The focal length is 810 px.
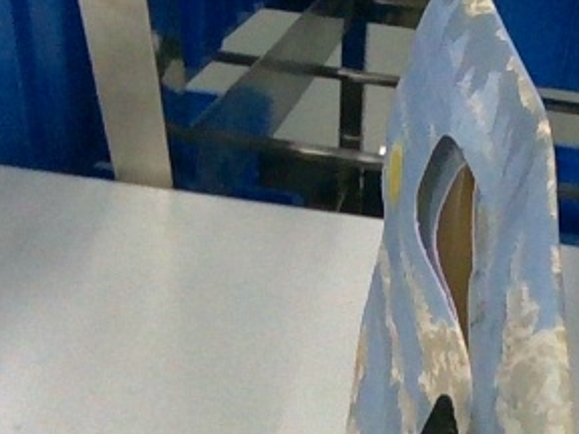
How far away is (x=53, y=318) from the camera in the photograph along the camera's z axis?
429 millimetres

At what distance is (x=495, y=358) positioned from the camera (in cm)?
7.8

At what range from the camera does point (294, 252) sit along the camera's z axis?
18.01 inches

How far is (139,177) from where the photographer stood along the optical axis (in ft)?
1.66

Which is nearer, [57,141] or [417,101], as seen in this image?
[417,101]

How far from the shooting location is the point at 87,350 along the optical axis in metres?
0.41

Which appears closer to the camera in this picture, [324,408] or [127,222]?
[324,408]

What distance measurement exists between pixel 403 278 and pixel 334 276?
30.9 cm

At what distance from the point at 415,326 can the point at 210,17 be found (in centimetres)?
74.2

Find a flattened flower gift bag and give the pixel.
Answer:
(475, 320)

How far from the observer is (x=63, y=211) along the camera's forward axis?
1.599 feet

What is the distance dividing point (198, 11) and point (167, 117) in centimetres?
33.2

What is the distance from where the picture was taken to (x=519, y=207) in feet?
0.28

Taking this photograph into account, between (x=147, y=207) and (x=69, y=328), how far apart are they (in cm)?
9.4

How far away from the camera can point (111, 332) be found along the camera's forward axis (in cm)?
42.0

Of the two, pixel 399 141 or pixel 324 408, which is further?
pixel 324 408

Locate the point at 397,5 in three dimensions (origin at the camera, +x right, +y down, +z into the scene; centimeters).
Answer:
(15.5, -30.2, 114.0)

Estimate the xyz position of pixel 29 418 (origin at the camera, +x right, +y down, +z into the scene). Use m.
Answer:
(-0.116, 0.092, 0.382)
